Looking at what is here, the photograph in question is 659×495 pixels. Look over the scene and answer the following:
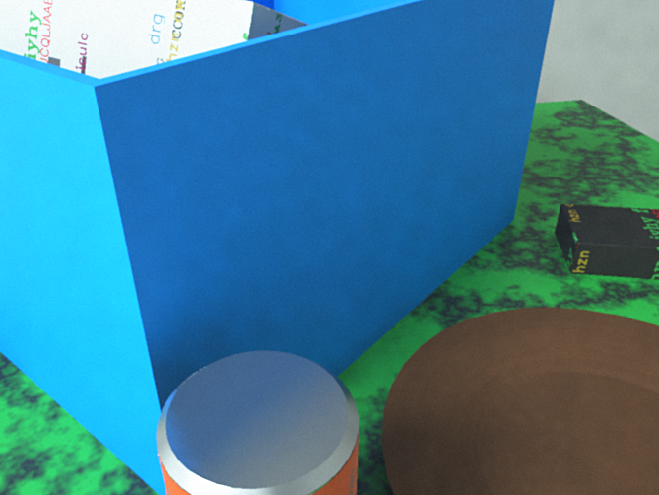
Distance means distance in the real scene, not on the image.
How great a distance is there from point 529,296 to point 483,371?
10.9 cm

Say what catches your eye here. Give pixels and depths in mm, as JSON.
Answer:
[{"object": "box", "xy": [621, 243], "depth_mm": 476}]

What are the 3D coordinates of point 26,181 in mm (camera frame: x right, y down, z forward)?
(-132, -28, 254)

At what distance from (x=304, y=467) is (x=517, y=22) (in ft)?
1.17

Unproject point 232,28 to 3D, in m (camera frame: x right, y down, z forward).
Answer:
(-0.046, -0.104, 0.282)

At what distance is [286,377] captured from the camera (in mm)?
232

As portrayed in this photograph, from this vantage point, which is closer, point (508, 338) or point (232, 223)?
point (232, 223)

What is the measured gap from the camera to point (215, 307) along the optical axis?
0.27m

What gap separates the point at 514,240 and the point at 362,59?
29.6 centimetres

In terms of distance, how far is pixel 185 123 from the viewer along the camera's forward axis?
0.727ft

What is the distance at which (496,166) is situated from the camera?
489 millimetres

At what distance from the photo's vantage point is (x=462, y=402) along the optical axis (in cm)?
35.9

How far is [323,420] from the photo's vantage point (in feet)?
0.70

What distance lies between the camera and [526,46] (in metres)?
0.46

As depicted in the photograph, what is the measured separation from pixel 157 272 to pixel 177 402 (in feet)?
0.17

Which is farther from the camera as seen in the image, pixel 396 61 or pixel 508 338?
pixel 508 338

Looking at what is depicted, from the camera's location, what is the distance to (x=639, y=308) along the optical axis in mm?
453
